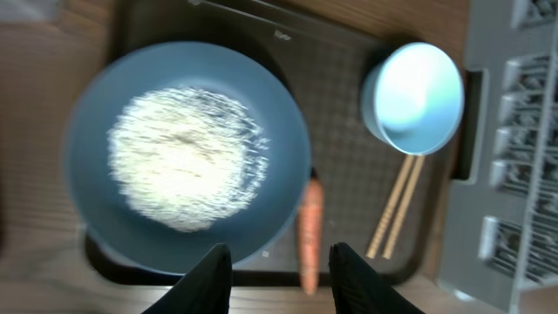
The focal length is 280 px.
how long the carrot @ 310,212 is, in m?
0.13
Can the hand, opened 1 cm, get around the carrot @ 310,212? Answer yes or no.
no
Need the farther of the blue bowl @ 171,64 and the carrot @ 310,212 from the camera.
carrot
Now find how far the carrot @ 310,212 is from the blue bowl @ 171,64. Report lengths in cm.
20
